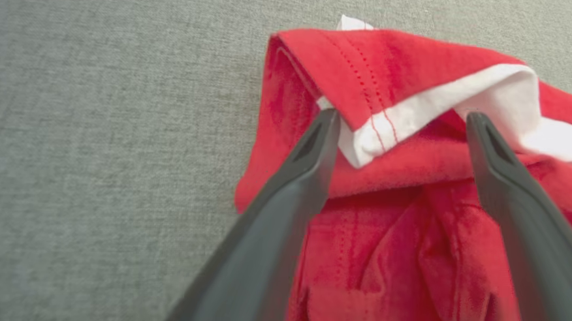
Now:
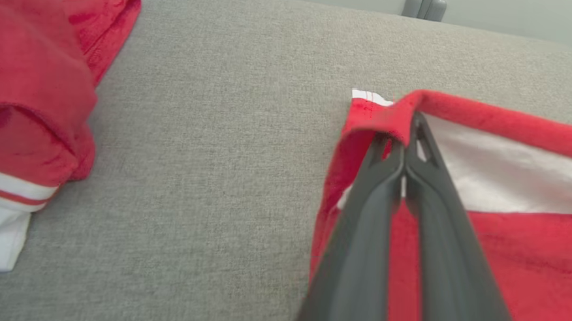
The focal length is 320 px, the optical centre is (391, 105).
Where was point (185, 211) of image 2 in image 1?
out of view
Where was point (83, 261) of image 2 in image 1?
out of view
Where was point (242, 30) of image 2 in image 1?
out of view
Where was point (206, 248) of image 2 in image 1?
[87, 39]
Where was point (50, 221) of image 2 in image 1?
out of view
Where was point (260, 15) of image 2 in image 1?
out of view
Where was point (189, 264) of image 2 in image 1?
[58, 52]
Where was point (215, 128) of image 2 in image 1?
out of view
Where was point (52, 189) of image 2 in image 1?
out of view
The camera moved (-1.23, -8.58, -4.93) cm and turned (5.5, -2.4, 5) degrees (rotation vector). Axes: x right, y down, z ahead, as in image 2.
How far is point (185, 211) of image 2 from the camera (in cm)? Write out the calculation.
In image 1: out of view, so can't triangulate
Depth ≈ 18.8 cm
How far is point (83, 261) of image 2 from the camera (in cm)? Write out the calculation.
In image 1: out of view, so can't triangulate
Depth ≈ 15.8 cm
